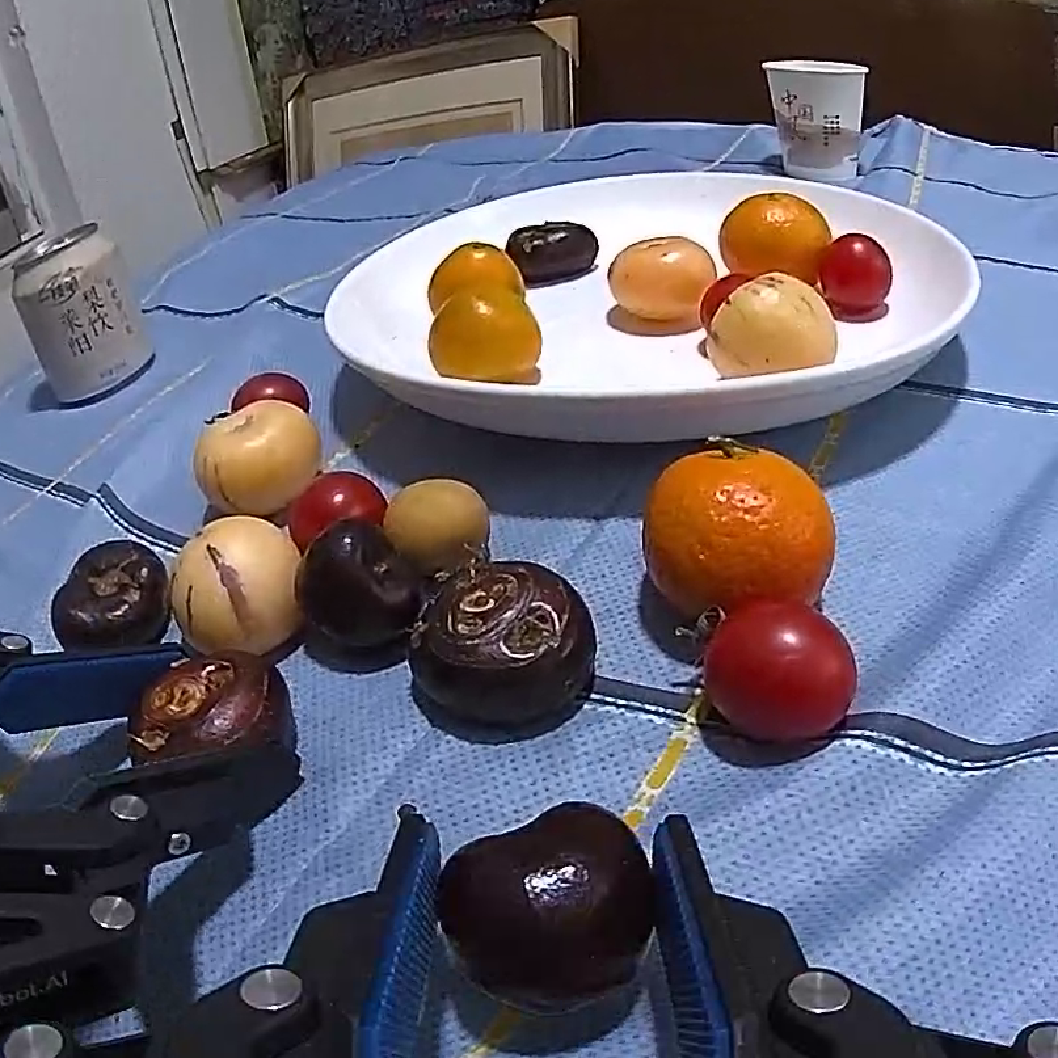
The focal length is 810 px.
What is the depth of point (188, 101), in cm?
122.5
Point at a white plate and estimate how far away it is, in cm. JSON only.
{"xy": [640, 395], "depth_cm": 20.1}
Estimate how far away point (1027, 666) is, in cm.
16.4
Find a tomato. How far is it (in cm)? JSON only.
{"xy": [778, 667], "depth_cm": 15.3}
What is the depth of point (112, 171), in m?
1.16
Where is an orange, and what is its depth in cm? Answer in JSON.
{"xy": [734, 526], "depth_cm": 16.8}
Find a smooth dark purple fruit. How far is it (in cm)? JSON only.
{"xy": [552, 903], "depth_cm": 10.8}
